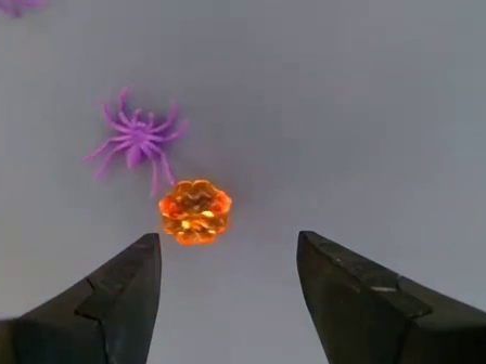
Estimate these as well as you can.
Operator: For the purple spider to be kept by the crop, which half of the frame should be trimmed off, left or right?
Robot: right
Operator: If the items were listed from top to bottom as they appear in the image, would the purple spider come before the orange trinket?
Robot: yes
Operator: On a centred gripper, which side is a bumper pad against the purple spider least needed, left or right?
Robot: right
